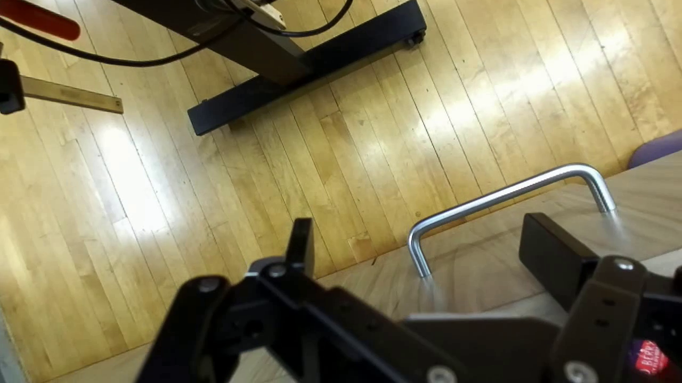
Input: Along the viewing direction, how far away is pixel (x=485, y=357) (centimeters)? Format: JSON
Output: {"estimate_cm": 8.2}
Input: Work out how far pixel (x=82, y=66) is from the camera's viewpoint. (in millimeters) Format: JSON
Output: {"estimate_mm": 1135}
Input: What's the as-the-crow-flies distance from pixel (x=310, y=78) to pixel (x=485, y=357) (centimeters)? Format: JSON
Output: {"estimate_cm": 88.7}
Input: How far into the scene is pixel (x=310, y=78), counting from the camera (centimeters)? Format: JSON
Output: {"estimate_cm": 91.3}
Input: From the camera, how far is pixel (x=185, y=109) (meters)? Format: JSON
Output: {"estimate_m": 1.069}
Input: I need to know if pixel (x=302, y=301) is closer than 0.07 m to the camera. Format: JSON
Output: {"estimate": false}
